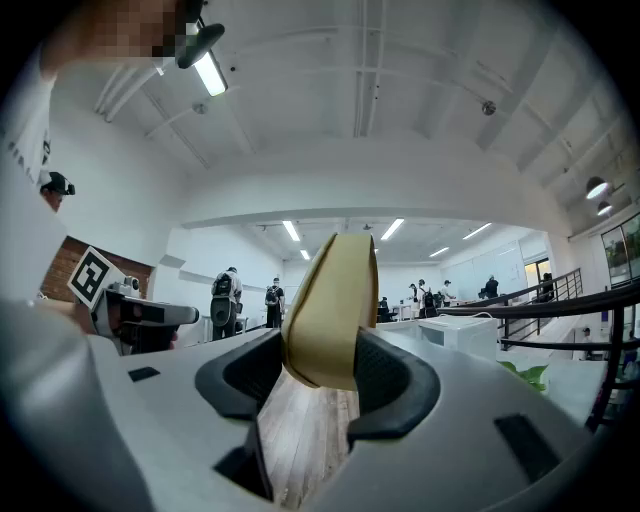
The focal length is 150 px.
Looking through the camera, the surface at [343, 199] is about 5 ft away.
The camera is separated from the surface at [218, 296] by 7 ft.
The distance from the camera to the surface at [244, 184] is 6 ft.
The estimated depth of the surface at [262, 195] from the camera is 6 ft.
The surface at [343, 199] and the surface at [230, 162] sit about 6 ft from each other.
